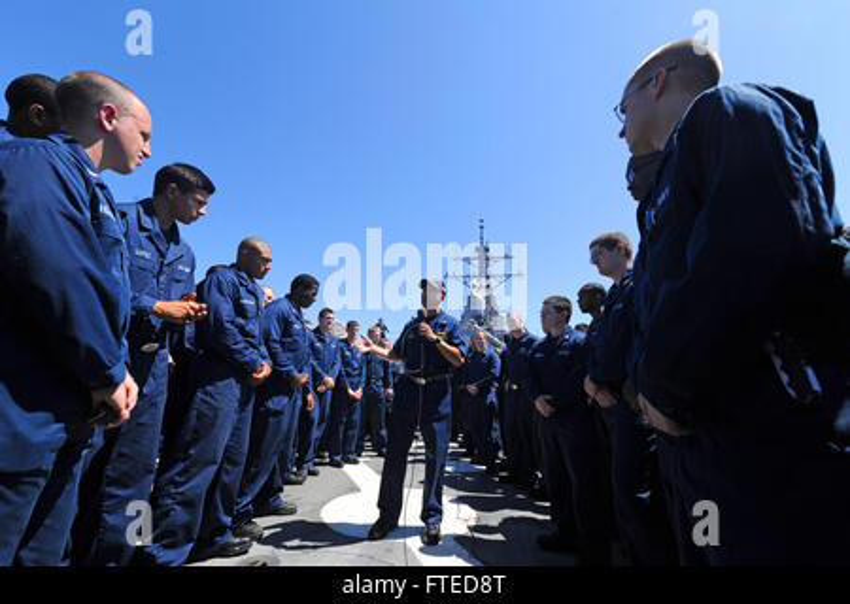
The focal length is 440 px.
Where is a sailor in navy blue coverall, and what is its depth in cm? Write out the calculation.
Location: (148, 361)
Edges: (102, 565), (182, 165)
Span in pixels = sqrt((182 - 102)**2 + (565 - 165)**2) = 408 px
Actual span ~ 160.0 cm
Depth = focal length * actual span / span in pixels = 440 * 160.0 / 408 = 172.5 cm
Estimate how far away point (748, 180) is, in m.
0.774
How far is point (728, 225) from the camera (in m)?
0.767
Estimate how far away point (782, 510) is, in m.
0.757
